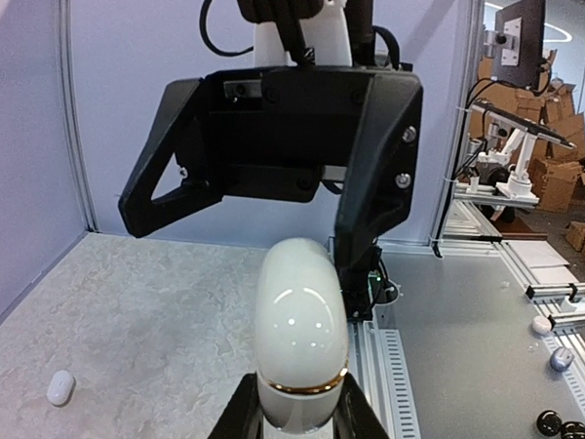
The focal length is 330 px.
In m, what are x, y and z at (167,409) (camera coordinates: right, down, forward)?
(-0.191, 0.289, 0.426)

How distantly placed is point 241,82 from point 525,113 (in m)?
4.015

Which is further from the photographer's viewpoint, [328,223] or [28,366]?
[328,223]

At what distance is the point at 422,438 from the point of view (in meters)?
0.389

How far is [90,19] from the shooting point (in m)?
0.646

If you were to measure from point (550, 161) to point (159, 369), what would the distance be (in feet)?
13.688

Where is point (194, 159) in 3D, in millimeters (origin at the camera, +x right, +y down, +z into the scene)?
(-49, -30, 160)

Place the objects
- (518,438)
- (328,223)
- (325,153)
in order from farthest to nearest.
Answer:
(328,223)
(518,438)
(325,153)

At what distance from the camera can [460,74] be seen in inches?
25.90

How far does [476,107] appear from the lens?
2.601 feet

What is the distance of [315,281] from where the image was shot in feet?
0.252

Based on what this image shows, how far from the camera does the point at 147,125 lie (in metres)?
0.779

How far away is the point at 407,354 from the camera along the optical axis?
1.769 ft

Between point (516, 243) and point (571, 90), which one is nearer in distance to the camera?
point (516, 243)

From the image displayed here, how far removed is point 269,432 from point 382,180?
42.5cm

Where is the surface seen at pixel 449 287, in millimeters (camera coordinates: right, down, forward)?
(370, 160, 712)

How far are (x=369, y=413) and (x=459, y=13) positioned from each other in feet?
2.705

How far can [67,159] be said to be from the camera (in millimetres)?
792

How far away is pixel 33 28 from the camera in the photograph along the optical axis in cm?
54.8

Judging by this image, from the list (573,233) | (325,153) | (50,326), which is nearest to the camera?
(325,153)

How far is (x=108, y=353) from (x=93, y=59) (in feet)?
2.357

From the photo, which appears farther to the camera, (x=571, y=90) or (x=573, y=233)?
(x=571, y=90)

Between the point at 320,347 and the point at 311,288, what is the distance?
1.4 centimetres
